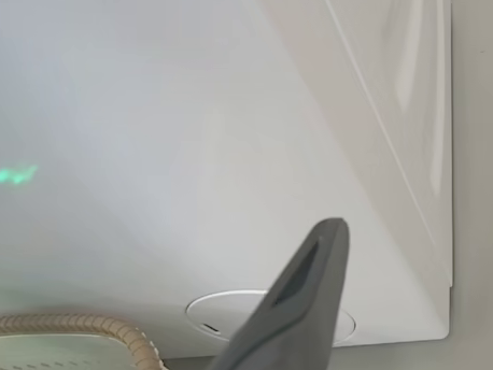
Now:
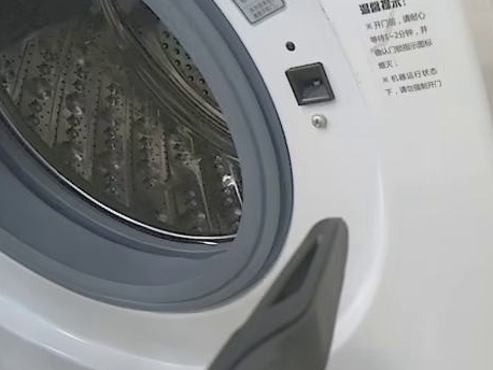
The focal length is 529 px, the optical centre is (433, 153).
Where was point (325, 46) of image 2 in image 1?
out of view
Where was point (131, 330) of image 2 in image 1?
out of view
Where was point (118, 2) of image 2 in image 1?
out of view
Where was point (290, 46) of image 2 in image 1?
out of view
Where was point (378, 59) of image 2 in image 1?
out of view
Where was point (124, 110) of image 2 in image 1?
out of view
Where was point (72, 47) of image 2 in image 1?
out of view
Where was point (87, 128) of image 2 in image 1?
out of view
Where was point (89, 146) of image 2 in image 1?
out of view
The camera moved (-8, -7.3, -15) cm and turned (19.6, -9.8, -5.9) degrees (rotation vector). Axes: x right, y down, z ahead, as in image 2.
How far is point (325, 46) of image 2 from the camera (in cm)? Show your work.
Match in image 1: out of view, so can't triangulate
Depth by eye ≈ 26.7 cm
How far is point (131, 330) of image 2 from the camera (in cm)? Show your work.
Match in image 1: out of view, so can't triangulate
Depth by eye ≈ 45.3 cm
